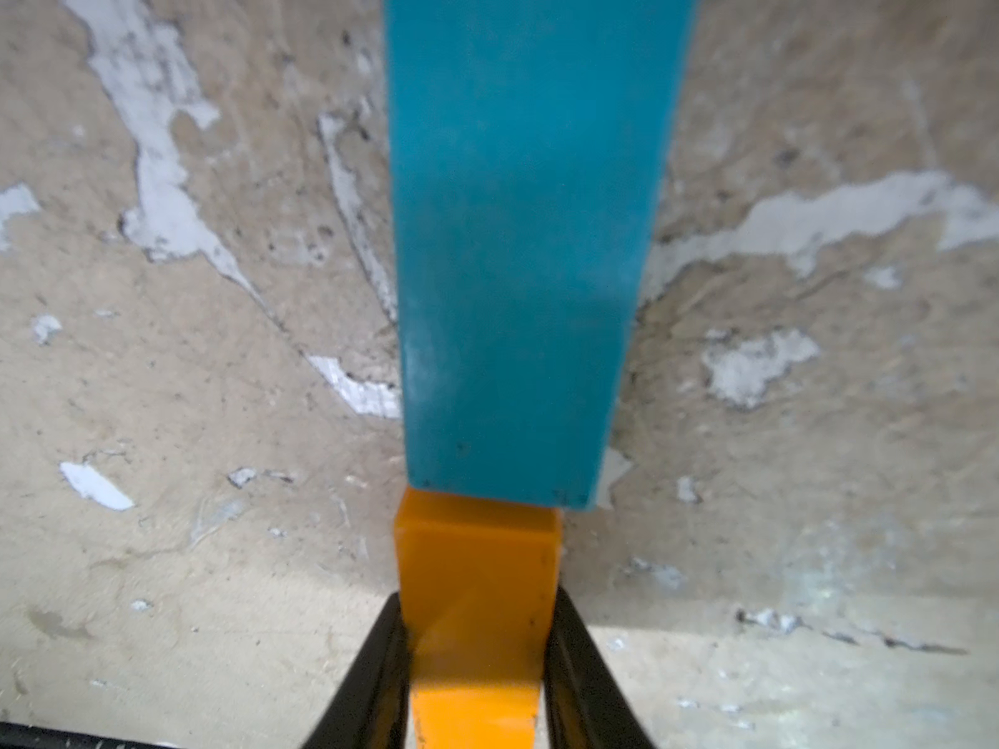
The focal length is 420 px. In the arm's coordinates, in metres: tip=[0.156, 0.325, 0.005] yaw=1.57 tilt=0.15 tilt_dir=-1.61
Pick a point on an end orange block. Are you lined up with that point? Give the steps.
End orange block: at (477, 557)
Spot straight below the gripper: (475, 612)
Gap right in the picture ~ 0.002 m
Gap up in the picture ~ 0.029 m
Picture right, in the arm's axes = (cos(yaw), sin(yaw)) = (cos(1.57), sin(1.57)) = (0.001, 1.000)
Picture up, in the arm's axes = (-sin(yaw), cos(yaw)) = (-1.000, 0.001)
Move = gap right * picture right + gap up * picture up = 0.002 * (0.001, 1.000) + 0.029 * (-1.000, 0.001) = (-0.029, 0.002) m
New position = tip + move = (0.156, 0.325) + (-0.029, 0.002) = (0.127, 0.327) m
Distance to move = sqrt((-0.029)**2 + 0.002**2) = 0.029 m
Lined up (within 0.02 m)? 0.029 >= 0.02, so no
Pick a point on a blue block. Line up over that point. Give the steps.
Blue block: at (518, 260)
Spot straight below the gripper: (475, 612)
Gap right in the picture ~ 0.006 m
Gap up in the picture ~ 0.077 m
Picture right, in the arm's axes = (cos(yaw), sin(yaw)) = (cos(1.57), sin(1.57)) = (0.001, 1.000)
Picture up, in the arm's axes = (-sin(yaw), cos(yaw)) = (-1.000, 0.001)
Move = gap right * picture right + gap up * picture up = 0.006 * (0.001, 1.000) + 0.077 * (-1.000, 0.001) = (-0.077, 0.006) m
New position = tip + move = (0.156, 0.325) + (-0.077, 0.006) = (0.079, 0.331) m
Distance to move = sqrt((-0.077)**2 + 0.006**2) = 0.077 m
Lined up to begin with (within 0.02 m)? 0.077 >= 0.02, so no
